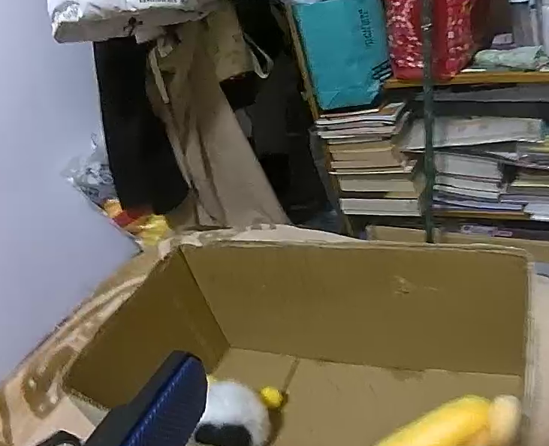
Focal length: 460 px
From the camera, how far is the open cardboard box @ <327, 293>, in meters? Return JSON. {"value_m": 0.301}
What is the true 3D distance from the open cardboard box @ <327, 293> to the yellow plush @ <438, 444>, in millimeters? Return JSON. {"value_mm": 139}
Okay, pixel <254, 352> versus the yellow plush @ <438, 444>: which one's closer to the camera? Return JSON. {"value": "yellow plush @ <438, 444>"}
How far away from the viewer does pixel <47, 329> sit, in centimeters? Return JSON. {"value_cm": 123.3}
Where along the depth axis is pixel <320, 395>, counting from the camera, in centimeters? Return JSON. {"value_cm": 31.8}
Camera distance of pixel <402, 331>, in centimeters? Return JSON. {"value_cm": 29.1}
